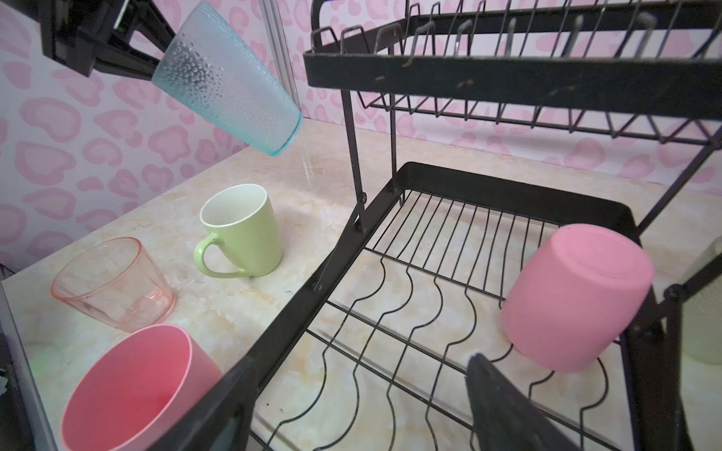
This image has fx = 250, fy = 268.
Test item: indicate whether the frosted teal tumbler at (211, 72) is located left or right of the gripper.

Left

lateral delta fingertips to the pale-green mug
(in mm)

158 millimeters left

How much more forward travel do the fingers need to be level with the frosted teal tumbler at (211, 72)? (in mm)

175 millimeters

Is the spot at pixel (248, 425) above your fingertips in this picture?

No

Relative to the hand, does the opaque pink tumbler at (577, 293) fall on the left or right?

Right

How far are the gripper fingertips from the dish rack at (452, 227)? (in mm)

337 millimeters

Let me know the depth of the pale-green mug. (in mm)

356 millimeters

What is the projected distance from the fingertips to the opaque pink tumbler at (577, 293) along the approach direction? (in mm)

74 millimeters

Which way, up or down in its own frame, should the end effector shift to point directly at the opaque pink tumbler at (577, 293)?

Down

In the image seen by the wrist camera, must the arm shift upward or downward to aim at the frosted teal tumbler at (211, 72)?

Up

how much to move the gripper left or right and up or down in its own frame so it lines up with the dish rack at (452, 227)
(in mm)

150 millimeters right and 91 millimeters down

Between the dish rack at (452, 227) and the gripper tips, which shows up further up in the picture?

The dish rack at (452, 227)

